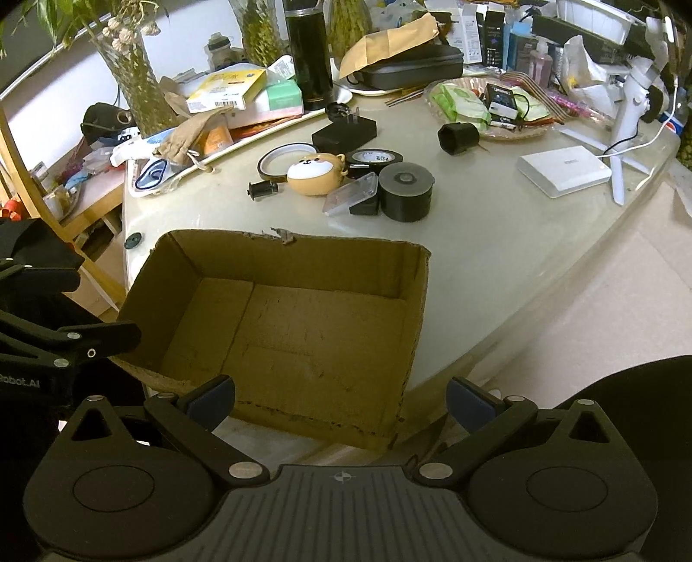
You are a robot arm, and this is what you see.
> i need the depth for the cardboard box at column 182, row 260
Give it in inches. Reply in plain English.
It's 11.4 inches away.
> what depth is point column 338, row 269 at
Give it in inches. Reply in plain English.
Close to 10.5 inches.
> Which would the camera see as farther away: point column 468, row 237 or point column 353, row 77? Reply in plain English.
My answer is point column 353, row 77.
> Hey, which is nearer the camera, point column 360, row 184 or point column 390, row 262? Reply in plain English.
Point column 390, row 262 is closest.
